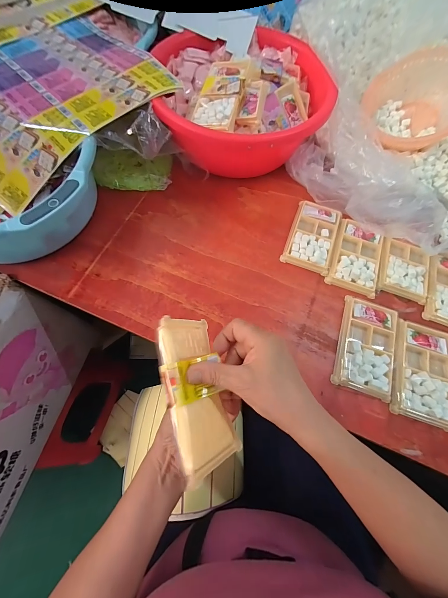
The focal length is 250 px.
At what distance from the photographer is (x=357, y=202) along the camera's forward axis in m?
0.412

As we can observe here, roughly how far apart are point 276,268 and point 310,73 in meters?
0.368

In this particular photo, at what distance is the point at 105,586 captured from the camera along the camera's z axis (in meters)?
0.226

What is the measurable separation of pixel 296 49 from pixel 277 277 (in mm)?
430

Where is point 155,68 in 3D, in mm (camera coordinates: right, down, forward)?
(-111, -374, 413)

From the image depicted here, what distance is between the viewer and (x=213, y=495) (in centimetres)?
35.3

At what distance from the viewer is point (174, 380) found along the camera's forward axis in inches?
8.98

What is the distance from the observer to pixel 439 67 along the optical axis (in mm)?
442

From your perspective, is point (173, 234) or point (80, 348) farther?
point (80, 348)

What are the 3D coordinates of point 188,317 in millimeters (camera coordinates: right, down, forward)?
(-54, 27, 381)

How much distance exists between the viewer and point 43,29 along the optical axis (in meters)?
0.459

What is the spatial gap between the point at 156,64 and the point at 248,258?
351 mm

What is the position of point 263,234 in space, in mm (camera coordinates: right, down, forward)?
(68, -112, 444)

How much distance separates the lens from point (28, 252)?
1.272 ft

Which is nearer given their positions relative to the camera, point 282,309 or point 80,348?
point 282,309

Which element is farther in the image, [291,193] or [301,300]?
[291,193]

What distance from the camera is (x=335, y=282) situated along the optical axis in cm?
40.9

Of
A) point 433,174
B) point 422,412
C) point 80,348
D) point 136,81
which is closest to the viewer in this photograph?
point 422,412

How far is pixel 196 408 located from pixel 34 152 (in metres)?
0.412

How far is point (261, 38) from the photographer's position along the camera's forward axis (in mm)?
482

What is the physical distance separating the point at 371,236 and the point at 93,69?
0.537 m

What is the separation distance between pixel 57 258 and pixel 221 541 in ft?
1.504

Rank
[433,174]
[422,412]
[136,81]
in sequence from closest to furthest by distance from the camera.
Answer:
[422,412]
[136,81]
[433,174]
